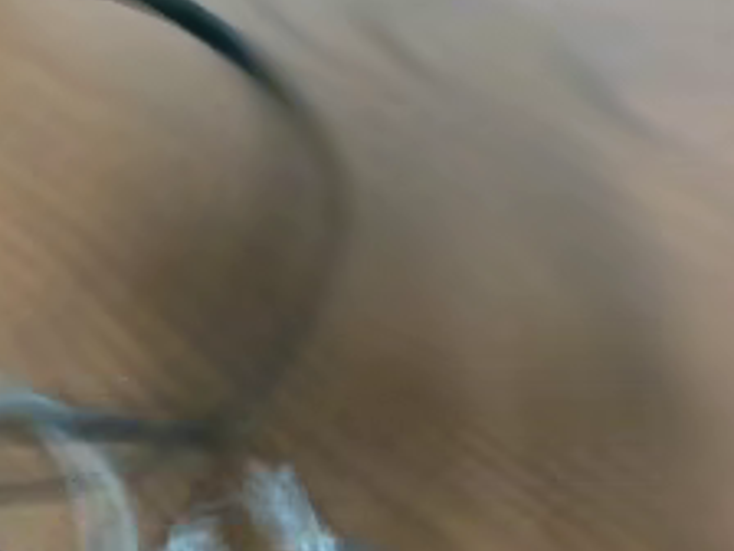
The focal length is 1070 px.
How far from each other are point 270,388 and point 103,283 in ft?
0.302

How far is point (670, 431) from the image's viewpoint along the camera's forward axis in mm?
308

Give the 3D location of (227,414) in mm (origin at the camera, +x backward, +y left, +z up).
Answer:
(-344, 46, -45)

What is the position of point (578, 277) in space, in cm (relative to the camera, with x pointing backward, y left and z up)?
(-35.0, -6.6, 0.0)

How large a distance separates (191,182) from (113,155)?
0.155 feet

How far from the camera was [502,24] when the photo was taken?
0.445 meters

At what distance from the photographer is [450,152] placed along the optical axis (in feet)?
1.318

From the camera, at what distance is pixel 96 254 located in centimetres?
40.9

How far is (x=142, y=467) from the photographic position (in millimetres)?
338

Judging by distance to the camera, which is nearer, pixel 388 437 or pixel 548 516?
pixel 548 516

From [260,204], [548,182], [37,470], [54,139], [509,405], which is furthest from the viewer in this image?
[54,139]

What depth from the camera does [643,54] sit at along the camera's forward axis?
0.413 meters

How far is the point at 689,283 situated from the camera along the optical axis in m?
0.340

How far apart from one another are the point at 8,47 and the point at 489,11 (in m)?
0.247

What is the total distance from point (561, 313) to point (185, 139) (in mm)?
185

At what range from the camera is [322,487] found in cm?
31.9

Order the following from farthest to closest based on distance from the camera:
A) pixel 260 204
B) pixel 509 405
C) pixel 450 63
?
pixel 450 63
pixel 260 204
pixel 509 405

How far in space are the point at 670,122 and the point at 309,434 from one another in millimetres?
169

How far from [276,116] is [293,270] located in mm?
89

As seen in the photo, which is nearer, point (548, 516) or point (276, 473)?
point (548, 516)

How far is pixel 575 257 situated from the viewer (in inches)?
14.05

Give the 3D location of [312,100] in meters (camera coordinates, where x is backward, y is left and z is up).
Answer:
(-0.442, 0.023, 0.073)

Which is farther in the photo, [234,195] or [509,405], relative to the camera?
[234,195]
